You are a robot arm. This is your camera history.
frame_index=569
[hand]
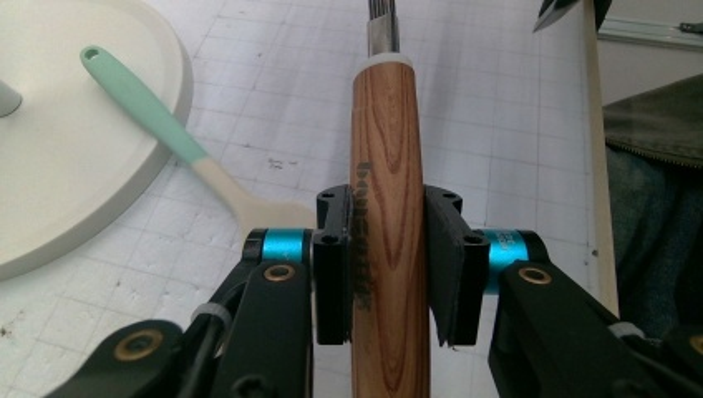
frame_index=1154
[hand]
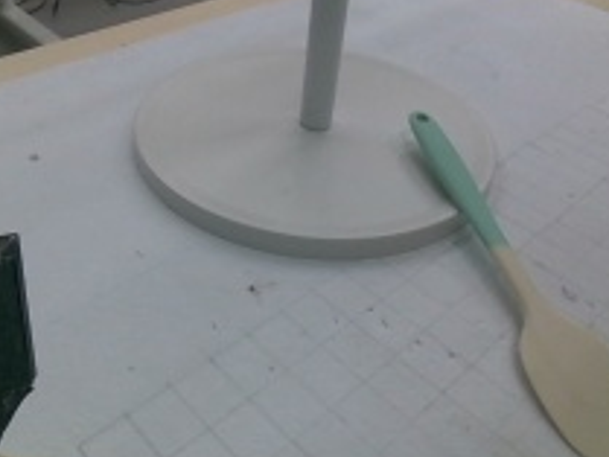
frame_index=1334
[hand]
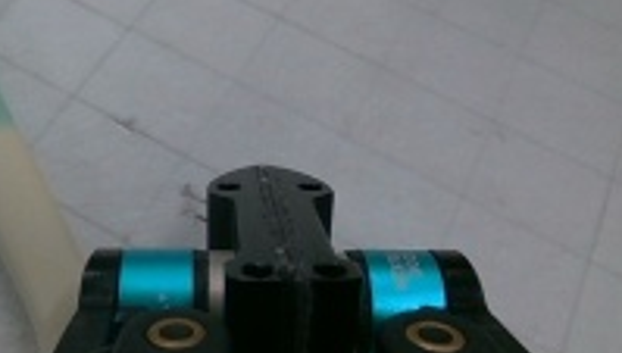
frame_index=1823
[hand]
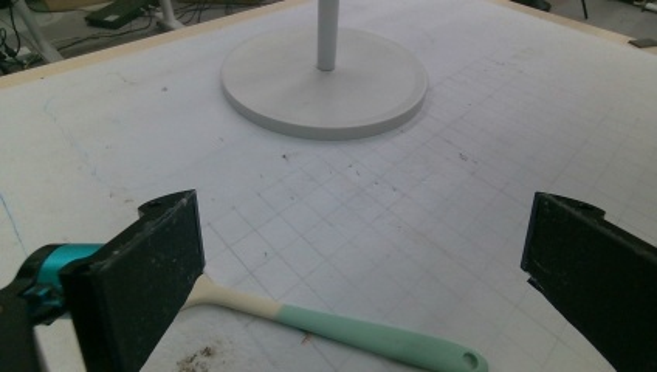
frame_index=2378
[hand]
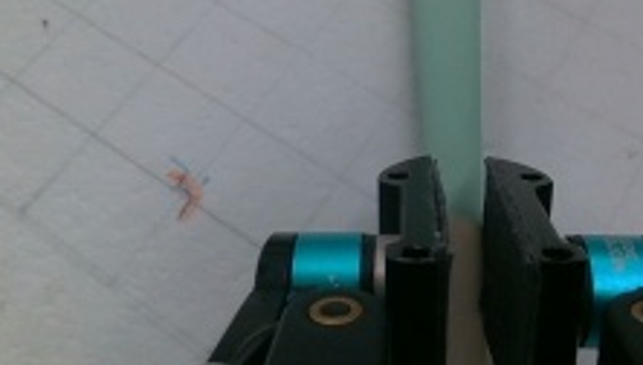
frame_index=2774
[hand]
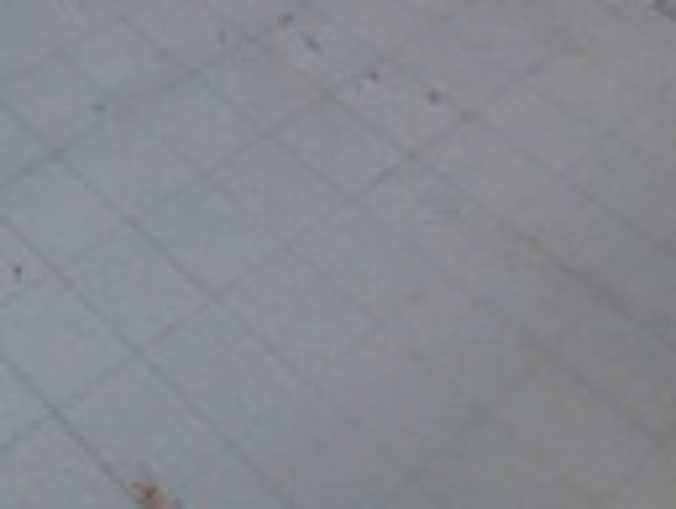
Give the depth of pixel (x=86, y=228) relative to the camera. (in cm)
About 21.8 cm.
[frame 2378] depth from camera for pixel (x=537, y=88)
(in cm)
I'd say 12.4 cm.
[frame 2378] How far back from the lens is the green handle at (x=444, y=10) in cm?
Its depth is about 13.1 cm.
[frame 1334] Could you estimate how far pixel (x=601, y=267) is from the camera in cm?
Around 12.9 cm.
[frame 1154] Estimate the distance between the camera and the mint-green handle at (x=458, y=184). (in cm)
Roughly 32.2 cm.
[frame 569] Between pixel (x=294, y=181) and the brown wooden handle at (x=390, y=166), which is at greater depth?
Pixel (x=294, y=181).
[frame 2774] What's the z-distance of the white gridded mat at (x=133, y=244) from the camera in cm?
21.8 cm from the camera.
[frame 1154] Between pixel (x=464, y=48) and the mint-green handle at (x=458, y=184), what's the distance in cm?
My estimate is 22.3 cm.
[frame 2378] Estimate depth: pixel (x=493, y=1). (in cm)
Close to 13.4 cm.
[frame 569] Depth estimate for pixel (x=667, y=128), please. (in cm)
It's roughly 27.9 cm from the lens.
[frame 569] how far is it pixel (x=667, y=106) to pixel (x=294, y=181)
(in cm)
Best guess: 31.1 cm.
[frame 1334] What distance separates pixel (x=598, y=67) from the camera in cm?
About 15.4 cm.
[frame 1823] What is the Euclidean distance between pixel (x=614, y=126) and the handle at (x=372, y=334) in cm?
About 32.2 cm.
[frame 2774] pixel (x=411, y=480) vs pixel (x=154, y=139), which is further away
Pixel (x=154, y=139) is more distant.
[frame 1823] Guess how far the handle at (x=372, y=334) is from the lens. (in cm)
I'd say 17.2 cm.
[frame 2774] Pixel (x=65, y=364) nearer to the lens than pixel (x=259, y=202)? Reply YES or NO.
YES
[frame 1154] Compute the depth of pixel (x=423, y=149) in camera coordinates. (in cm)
Looks like 34.3 cm.
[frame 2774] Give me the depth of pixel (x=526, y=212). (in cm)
It's roughly 24.6 cm from the lens.
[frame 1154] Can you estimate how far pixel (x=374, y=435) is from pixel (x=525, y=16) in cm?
I'd say 45.9 cm.
